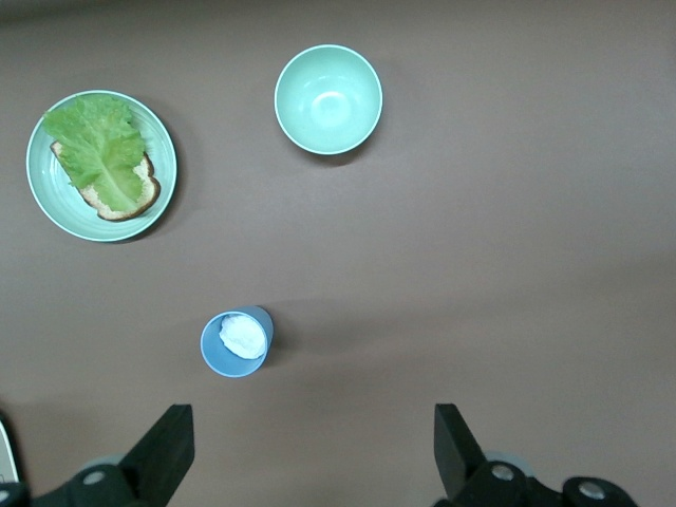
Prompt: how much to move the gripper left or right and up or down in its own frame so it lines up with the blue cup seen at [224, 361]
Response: Left 0.136 m, down 0.097 m

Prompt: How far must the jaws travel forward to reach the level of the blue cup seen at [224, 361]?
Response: 0.338 m

